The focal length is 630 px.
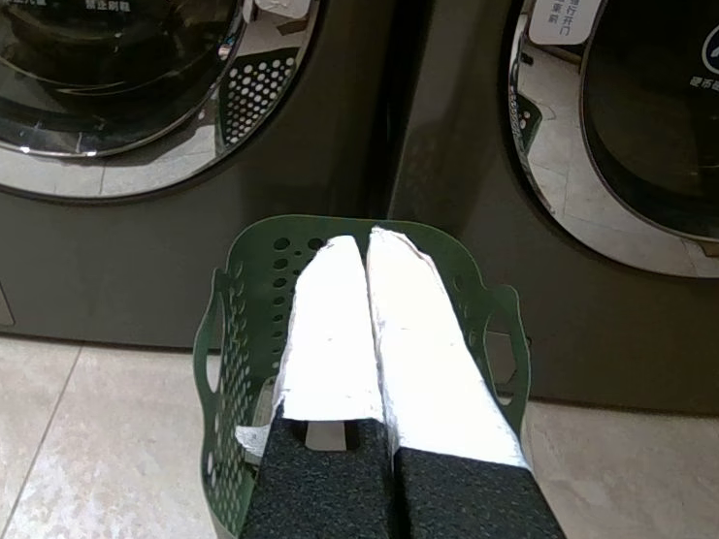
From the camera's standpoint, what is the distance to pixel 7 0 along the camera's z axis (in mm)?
575

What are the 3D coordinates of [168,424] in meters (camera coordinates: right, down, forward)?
(-0.273, 0.220, 0.869)

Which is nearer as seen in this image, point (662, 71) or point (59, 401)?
point (662, 71)

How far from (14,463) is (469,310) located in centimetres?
62.2

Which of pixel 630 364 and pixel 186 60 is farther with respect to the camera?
pixel 630 364

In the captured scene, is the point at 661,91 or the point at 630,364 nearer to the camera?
the point at 661,91

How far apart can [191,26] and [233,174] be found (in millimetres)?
179

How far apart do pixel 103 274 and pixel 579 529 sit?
0.735m

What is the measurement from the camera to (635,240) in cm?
72.1

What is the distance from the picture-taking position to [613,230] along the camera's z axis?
71.2cm

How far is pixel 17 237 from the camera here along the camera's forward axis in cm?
77.1

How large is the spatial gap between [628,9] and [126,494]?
782 mm

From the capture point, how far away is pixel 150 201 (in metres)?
0.744

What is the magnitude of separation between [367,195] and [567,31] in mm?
300

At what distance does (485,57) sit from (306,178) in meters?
0.245

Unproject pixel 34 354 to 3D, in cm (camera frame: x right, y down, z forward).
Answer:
(-49.4, 12.8, 91.0)

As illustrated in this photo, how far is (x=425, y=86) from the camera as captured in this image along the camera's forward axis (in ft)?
2.127

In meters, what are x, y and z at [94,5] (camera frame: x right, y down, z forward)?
(-0.255, -0.255, 0.583)

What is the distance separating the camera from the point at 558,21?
57.1cm

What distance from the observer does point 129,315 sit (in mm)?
881

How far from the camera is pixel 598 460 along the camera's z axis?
0.945 m
